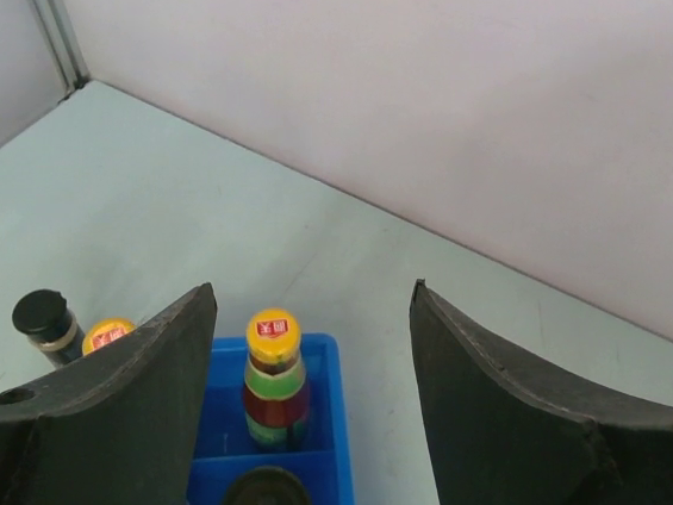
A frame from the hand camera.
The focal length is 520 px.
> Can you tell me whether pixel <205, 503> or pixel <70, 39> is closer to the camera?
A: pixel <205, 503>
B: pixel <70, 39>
A
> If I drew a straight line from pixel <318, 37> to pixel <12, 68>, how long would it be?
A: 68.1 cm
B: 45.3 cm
B
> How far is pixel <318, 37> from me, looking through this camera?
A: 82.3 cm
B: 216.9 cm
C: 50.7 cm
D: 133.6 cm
C
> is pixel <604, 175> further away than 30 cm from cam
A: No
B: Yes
B
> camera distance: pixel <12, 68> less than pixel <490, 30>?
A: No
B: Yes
A
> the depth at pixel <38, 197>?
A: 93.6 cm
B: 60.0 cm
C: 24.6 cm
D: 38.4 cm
B
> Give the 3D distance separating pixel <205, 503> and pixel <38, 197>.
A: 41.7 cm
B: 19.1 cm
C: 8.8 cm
A
